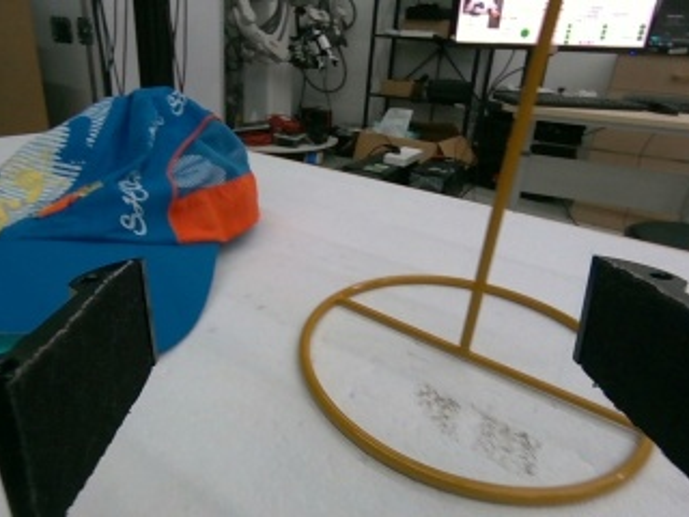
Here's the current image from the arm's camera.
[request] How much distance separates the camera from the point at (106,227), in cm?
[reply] I'd say 23.3 cm.
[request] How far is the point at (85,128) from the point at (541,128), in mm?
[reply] About 2632 mm.
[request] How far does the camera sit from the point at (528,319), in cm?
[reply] The camera is 27.3 cm from the point at (528,319).
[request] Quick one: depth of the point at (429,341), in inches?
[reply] That's 9.5 in.
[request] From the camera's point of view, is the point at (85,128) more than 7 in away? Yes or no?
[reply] yes
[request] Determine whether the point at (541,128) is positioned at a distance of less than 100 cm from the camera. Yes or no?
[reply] no
